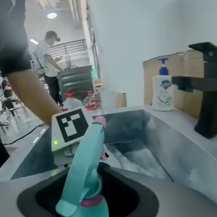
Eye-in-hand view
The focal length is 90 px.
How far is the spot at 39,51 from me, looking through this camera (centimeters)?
About 109.7 centimeters from the camera.

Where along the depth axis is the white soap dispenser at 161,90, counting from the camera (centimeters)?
Looks like 31.1 centimeters.

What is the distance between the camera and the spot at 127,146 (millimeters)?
Depth: 359 millimeters.

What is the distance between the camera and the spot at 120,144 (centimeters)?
It's 37.1 centimeters away.

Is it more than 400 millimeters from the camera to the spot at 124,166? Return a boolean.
False

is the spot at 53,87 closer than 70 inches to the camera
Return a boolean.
True

